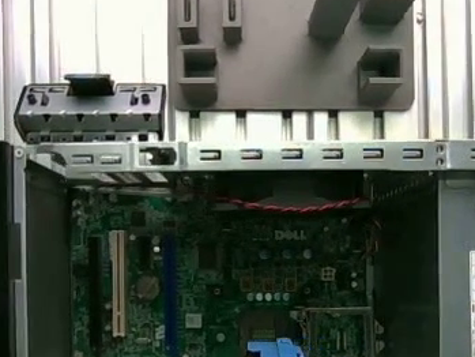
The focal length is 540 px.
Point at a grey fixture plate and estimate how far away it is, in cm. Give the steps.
Pixel: (287, 14)
Edge pixels: (169, 18), (414, 18)
Size in the image = 414 - 169 = 245 px
True size: about 21.0 cm
Distance from the camera = focal length * true size / size in the image = 540 * 21.0 / 245 = 46.3 cm
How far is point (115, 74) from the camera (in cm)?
46.2
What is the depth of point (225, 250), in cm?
44.5
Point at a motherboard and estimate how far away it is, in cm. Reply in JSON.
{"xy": [200, 307], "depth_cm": 44.4}
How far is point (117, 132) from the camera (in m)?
0.333
